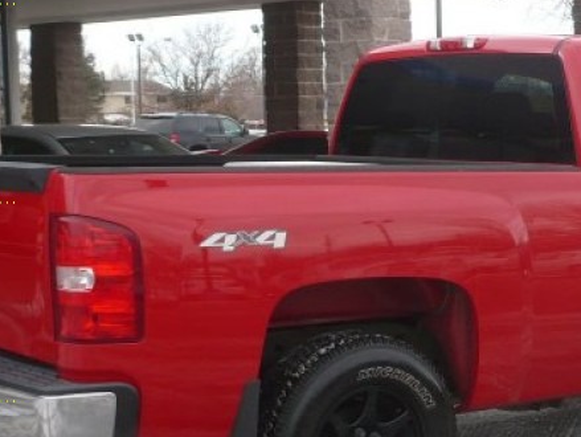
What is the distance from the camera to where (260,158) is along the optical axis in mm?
6145

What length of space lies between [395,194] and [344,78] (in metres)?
8.64

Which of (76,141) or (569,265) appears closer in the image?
(569,265)

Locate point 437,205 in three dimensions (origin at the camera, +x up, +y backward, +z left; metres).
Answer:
(0.05, -4.69, -0.53)

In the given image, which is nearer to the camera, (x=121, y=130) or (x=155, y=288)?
(x=155, y=288)

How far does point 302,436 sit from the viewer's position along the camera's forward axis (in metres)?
4.41

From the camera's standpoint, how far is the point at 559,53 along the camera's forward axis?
17.7ft

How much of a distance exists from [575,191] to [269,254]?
1.44m

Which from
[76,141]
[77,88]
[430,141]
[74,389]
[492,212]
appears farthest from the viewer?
[77,88]

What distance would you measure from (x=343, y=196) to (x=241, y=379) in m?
0.72

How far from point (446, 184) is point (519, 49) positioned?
1.11m

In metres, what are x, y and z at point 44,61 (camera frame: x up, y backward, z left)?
(2.95, -25.18, 4.62)

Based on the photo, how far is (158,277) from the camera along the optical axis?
13.4ft

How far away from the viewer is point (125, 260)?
13.3 feet

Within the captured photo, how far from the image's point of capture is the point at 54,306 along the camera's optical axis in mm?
4079

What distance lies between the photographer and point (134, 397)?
4091 mm

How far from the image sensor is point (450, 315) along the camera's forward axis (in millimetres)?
4927

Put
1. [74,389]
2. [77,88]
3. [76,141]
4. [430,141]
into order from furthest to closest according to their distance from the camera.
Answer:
1. [77,88]
2. [76,141]
3. [430,141]
4. [74,389]

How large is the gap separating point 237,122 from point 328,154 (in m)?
32.4

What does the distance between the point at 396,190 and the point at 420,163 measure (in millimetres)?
474

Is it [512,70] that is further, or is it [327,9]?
[327,9]

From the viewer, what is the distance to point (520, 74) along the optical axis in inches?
220

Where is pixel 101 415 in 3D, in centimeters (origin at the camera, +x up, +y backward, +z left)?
(-60, -404, 58)
